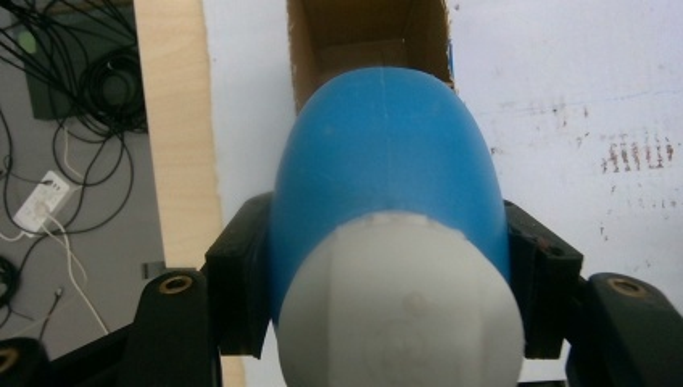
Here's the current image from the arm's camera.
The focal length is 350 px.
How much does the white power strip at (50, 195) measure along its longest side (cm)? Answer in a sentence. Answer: The object referred to as the white power strip at (50, 195) is roughly 22.3 centimetres long.
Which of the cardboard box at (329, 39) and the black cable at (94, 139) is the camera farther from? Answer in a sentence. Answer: Of the cardboard box at (329, 39) and the black cable at (94, 139), the camera is farther from the black cable.
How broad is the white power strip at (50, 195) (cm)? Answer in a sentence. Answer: The real width of the white power strip at (50, 195) is roughly 10.2 centimetres.
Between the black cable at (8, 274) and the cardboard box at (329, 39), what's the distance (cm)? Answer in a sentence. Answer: The black cable at (8, 274) and the cardboard box at (329, 39) are 144.7 centimetres apart.
